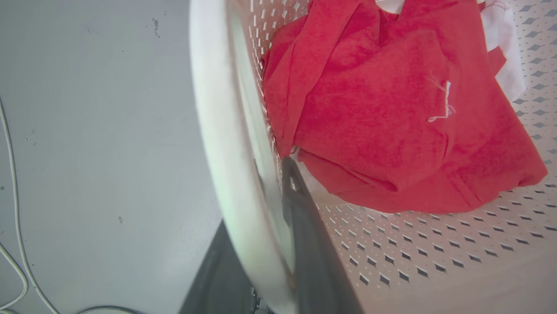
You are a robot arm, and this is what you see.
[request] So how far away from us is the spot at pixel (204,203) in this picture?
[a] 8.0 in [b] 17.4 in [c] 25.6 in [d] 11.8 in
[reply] [b] 17.4 in
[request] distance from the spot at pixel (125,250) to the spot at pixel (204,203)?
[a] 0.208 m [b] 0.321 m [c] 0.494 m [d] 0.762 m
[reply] [a] 0.208 m
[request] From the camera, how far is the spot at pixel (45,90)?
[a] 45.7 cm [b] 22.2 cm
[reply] [a] 45.7 cm
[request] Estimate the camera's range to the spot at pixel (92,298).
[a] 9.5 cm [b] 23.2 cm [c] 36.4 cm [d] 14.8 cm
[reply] [c] 36.4 cm
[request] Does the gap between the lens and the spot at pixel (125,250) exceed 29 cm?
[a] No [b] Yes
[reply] [b] Yes
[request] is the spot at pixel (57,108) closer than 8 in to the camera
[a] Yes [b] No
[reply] [b] No
